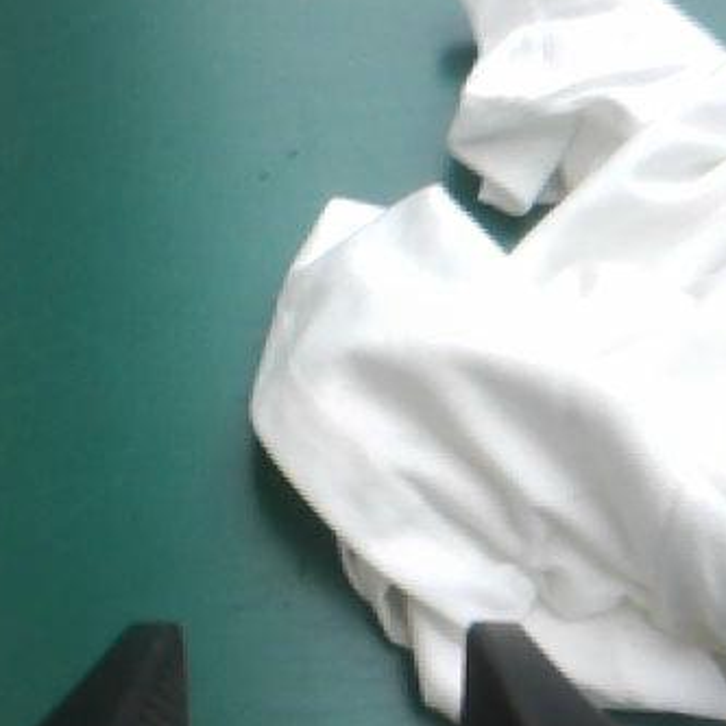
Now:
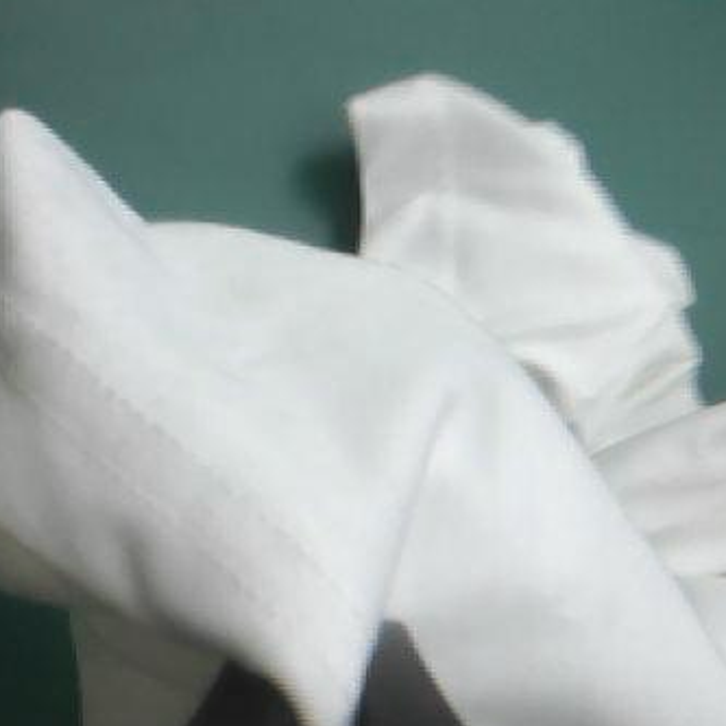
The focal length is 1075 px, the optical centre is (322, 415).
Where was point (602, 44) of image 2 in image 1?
out of view
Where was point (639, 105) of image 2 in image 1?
out of view
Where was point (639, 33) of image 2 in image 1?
out of view
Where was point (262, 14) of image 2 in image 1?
out of view
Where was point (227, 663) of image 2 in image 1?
on the gripper
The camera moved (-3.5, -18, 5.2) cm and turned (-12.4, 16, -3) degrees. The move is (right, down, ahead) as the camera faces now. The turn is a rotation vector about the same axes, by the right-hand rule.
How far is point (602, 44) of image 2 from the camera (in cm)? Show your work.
Same point in image 1: out of view, so can't triangulate
Depth ≈ 33.5 cm
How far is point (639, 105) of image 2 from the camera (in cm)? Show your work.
Same point in image 1: out of view, so can't triangulate
Depth ≈ 33.7 cm
